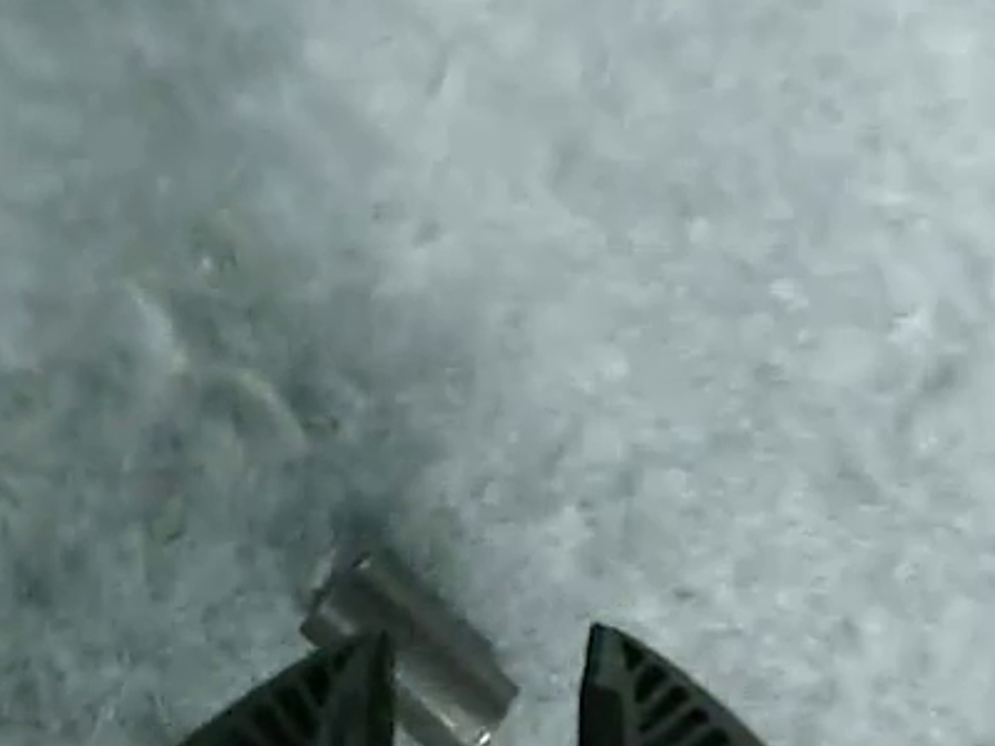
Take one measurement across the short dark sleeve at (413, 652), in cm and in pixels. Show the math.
Actual size ≈ 4.0 cm
Endpoints: (321, 567), (496, 729)
Apparent size = √((496 − 321)² + (729 − 567)²) = 238 px
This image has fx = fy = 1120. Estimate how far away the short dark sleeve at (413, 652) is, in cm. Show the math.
Depth = focal length × actual size / apparent size = 1120 × 4.0 / 238 = 18.8 cm
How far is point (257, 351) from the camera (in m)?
0.199
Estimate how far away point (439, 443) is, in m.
0.202
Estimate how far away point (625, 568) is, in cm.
20.4
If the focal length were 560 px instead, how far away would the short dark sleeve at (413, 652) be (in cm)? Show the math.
Depth = focal length × actual size / apparent size = 560 × 4.0 / 238 = 9.4 cm
